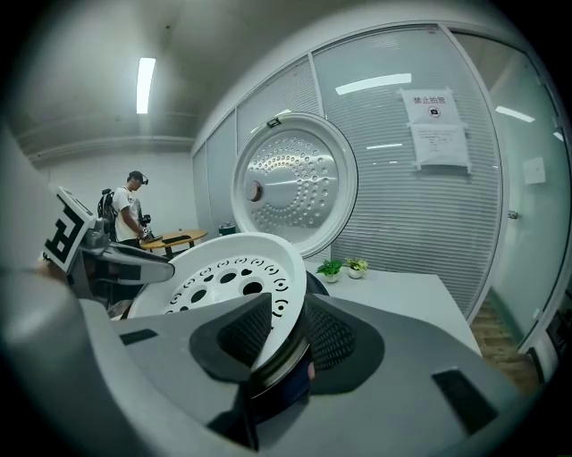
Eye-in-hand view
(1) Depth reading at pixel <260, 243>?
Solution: Roughly 17.5 cm.
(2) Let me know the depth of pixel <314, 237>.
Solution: Roughly 21.3 cm.
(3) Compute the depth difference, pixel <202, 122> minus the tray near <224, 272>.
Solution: Roughly 185.1 cm.
